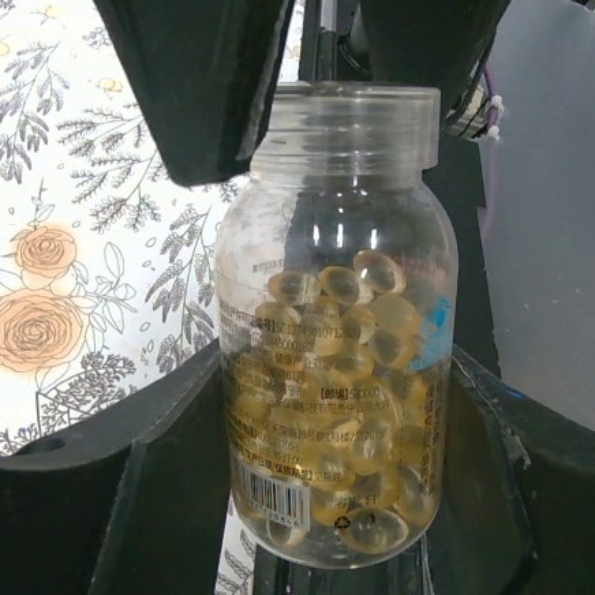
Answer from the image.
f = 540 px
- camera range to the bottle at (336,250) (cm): 9.1
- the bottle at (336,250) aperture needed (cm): 4.5
